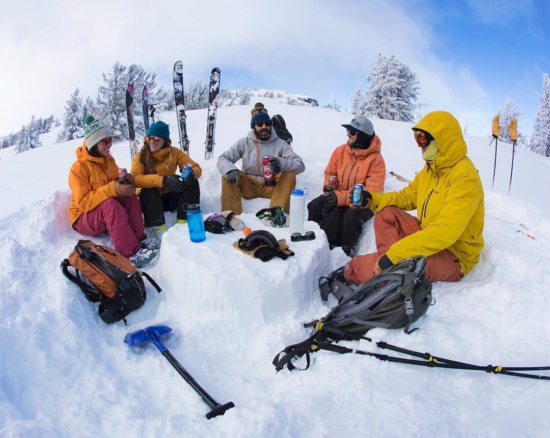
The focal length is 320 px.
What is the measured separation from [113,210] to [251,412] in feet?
8.29

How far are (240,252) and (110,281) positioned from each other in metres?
1.09

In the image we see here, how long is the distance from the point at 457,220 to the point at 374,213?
154 cm

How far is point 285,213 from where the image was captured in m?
4.11

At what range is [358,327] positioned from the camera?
2199 millimetres

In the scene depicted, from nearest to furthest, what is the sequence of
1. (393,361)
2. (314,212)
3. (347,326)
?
(393,361) → (347,326) → (314,212)

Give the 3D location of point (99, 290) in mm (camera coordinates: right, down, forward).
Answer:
(-1461, 596, 2676)

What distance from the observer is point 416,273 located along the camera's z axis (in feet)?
7.21

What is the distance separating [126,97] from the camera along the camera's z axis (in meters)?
6.53

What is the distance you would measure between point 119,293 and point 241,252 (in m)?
1.05

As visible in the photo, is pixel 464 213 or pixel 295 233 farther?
pixel 295 233

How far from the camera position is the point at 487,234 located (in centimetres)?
335

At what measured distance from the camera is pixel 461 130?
2568 millimetres

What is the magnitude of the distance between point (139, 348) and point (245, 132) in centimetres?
935

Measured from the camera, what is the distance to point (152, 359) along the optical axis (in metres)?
2.26

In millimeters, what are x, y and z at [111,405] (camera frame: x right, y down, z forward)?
(-936, 1065, 1841)

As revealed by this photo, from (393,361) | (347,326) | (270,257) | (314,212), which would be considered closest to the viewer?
(393,361)

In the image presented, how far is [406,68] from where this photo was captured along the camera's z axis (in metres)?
19.7

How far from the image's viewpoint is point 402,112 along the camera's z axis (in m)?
19.9

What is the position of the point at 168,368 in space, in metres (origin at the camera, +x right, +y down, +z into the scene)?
(-0.72, 1.02, 2.19)

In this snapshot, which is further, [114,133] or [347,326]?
[114,133]

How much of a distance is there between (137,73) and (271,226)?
12.7m

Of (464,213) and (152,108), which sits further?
(152,108)
